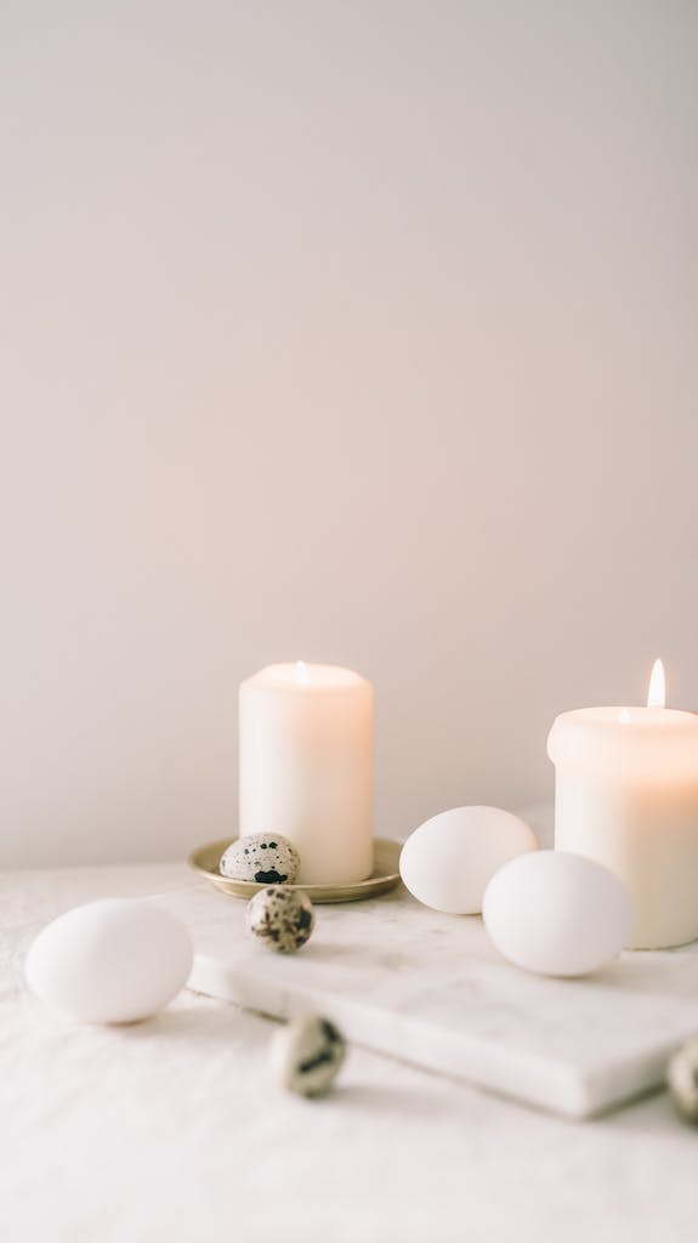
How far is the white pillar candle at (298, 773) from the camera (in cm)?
81.1
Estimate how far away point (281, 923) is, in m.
0.66
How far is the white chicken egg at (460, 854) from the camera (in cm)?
72.6
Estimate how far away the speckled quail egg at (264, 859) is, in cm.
77.5
